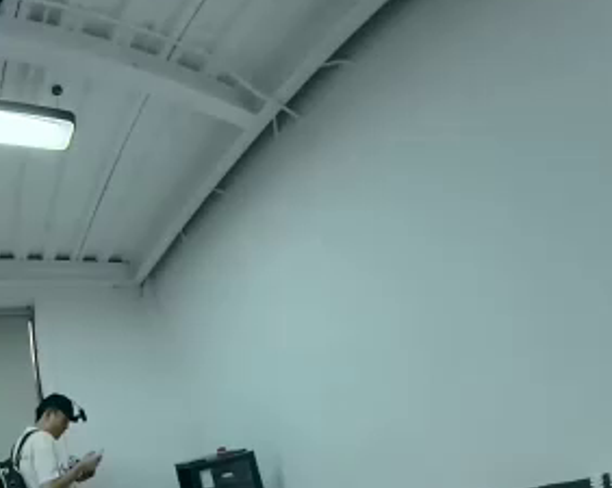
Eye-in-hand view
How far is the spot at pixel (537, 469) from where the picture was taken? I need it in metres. 0.87 m.
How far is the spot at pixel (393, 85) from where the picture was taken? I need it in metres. 1.53 m.
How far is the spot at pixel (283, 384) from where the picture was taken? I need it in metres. 1.67 m.
